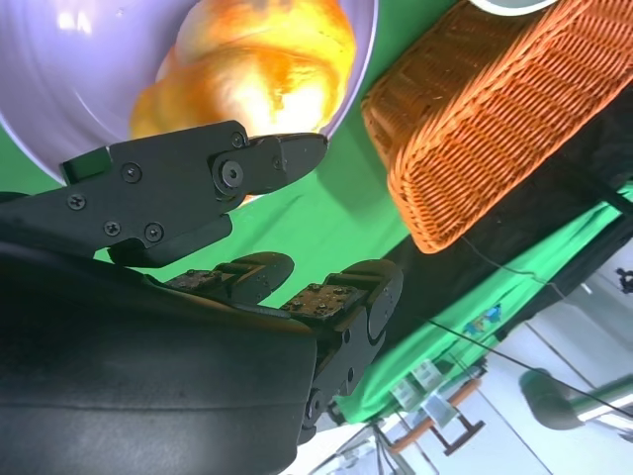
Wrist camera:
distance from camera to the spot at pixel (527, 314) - 1108 millimeters
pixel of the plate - (59, 89)
